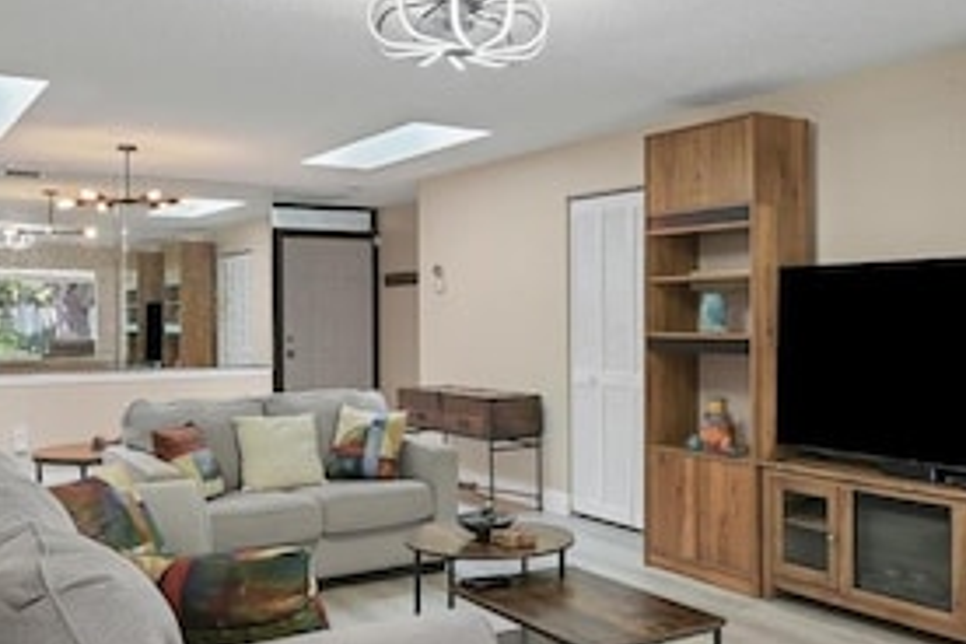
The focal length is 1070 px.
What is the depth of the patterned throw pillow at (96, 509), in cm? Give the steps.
Edges: (59, 483), (155, 548)
Physical span ~ 34.9 cm
Span in pixels = sqrt((155 - 59)**2 + (548 - 483)**2) = 116 px
Depth = focal length * physical span / span in pixels = 1070 * 34.9 / 116 = 321.9 cm
